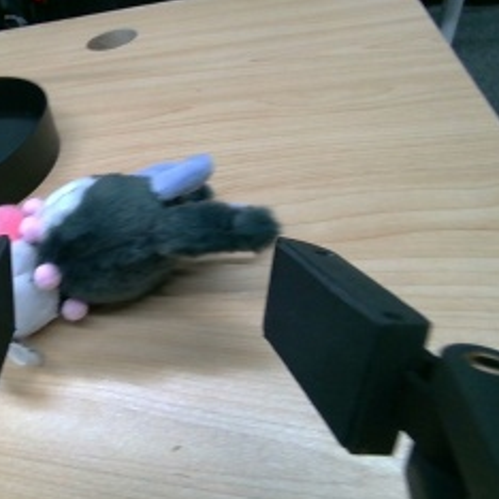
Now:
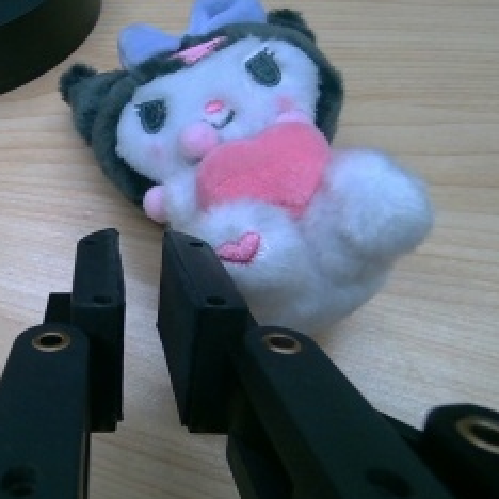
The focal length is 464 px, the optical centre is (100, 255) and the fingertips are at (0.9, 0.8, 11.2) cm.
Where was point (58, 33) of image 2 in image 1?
[25, 173]
